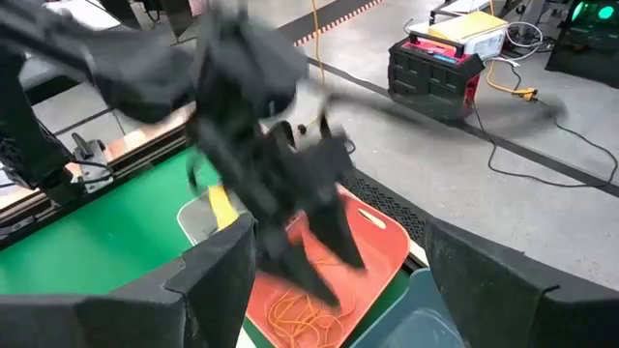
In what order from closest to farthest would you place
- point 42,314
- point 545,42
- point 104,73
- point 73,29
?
point 42,314 → point 104,73 → point 73,29 → point 545,42

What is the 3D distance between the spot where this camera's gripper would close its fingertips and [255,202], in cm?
15.9

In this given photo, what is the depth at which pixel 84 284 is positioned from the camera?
494 millimetres

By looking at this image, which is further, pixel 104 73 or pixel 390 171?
pixel 390 171

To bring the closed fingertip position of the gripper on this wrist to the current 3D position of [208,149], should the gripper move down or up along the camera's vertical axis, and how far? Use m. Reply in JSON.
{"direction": "up", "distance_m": 0.041}

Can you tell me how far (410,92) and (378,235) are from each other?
5.731ft

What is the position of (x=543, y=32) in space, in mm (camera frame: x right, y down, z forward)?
(1780, -1115, 2392)

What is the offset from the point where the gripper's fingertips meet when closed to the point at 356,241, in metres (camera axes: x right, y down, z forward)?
(0.055, 0.082, 0.369)

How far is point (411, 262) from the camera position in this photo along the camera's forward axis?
43.7 cm

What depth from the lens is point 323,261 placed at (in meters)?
0.466

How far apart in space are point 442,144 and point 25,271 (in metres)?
1.819

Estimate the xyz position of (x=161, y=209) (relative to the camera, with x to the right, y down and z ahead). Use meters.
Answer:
(-0.288, 0.063, 0.585)

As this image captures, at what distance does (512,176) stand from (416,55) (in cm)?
84.9

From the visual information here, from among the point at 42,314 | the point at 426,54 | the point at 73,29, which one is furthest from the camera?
the point at 426,54

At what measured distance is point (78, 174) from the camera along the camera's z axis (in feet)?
2.141

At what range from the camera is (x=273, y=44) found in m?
0.231

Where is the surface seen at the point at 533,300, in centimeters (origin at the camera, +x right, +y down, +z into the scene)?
(4.4, 2.5, 6.2)

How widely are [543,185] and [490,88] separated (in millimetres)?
902

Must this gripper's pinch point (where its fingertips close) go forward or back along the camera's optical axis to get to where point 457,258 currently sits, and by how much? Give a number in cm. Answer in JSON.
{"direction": "back", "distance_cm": 2.1}

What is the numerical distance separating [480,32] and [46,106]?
3.603m

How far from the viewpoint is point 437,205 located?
1528 mm

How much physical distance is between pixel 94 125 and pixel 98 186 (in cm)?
219.7

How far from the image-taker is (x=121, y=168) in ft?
2.174

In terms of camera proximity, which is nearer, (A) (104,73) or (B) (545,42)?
(A) (104,73)

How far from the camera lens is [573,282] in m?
0.063

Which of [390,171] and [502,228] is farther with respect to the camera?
[390,171]

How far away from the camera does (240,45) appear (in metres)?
0.219
